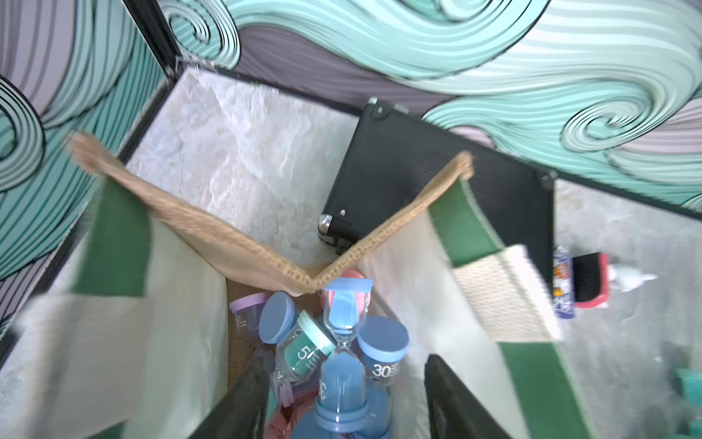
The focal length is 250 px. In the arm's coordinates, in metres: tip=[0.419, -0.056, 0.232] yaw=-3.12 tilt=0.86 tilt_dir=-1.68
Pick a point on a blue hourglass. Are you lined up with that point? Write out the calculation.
Blue hourglass: pixel (342, 378)
Where the gripper would land if it went straight down: (326, 346)
Offset right in the image ≈ 0.012 m
Offset up in the image ≈ -0.019 m
Image right, in the arm's axes = (cos(yaw), sin(yaw)) = (cos(-3.12), sin(-3.12)) = (-1.000, -0.022)
Image up, in the arm's axes = (-sin(yaw), cos(yaw)) = (0.022, -1.000)
Move = offset right × image right + offset up × image up = 0.012 × (-1.000, -0.022) + (-0.019) × (0.022, -1.000) = (-0.012, 0.019) m
Target = tip + move = (0.419, -0.056) + (-0.012, 0.019) = (0.407, -0.037) m
Distance to move = √((-0.012)² + 0.019²) = 0.022 m
Lined up (within 0.02 m)? 0.022 ≥ 0.02, so no
